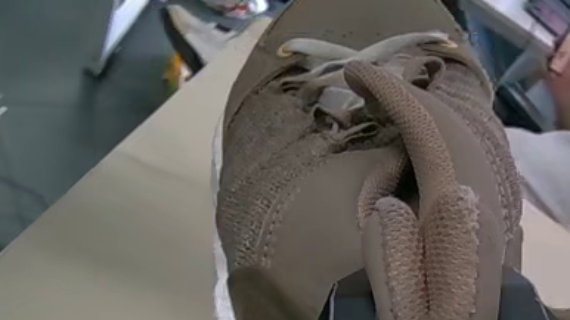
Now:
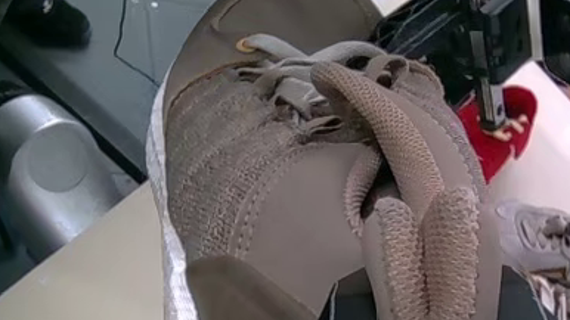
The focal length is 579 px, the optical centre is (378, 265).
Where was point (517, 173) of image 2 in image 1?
hidden
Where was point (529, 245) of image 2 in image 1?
hidden
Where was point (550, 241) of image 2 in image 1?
hidden
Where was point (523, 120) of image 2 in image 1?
hidden
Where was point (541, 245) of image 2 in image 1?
hidden
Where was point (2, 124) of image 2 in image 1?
out of view
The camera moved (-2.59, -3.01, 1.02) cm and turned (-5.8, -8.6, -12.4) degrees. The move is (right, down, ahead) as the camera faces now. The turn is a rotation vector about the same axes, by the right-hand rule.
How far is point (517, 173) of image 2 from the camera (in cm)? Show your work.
In image 1: hidden, so can't triangulate
Depth ≈ 59.6 cm
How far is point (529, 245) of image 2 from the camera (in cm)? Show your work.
In image 1: hidden, so can't triangulate
Depth ≈ 51.2 cm
